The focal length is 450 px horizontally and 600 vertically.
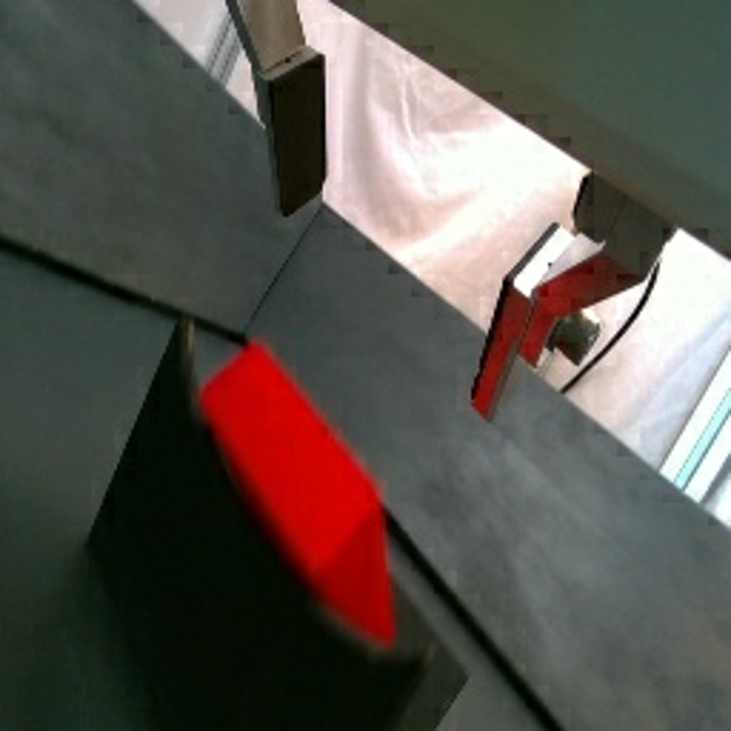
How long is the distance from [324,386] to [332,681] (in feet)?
1.047

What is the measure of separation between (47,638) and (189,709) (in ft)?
0.153

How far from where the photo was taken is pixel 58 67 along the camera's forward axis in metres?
0.332

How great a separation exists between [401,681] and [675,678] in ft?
0.955

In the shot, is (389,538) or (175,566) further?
(389,538)

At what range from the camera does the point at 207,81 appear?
18.03 inches

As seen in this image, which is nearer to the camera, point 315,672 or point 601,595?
point 315,672

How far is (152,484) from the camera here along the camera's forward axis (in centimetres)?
15.5

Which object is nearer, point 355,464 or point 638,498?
point 355,464

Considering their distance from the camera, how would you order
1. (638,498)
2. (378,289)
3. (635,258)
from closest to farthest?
1. (635,258)
2. (638,498)
3. (378,289)

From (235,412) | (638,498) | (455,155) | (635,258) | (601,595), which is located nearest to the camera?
(635,258)

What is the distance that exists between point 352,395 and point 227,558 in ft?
0.954

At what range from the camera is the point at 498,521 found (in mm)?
350

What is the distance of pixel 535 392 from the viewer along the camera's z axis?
42.7 cm

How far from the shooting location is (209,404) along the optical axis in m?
0.142

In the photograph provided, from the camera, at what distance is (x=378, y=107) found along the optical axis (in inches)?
28.98

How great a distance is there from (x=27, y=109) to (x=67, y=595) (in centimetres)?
28.5

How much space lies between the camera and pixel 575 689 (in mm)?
285

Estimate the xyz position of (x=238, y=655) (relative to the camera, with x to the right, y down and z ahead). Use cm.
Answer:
(-3.4, 6.1, 12.6)

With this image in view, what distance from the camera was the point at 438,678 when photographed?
0.620ft

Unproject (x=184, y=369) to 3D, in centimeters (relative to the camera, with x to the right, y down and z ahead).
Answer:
(-6.0, 0.0, 15.5)

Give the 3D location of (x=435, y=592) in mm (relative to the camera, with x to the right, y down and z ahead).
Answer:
(58, 123, 327)

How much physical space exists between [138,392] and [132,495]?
125 millimetres
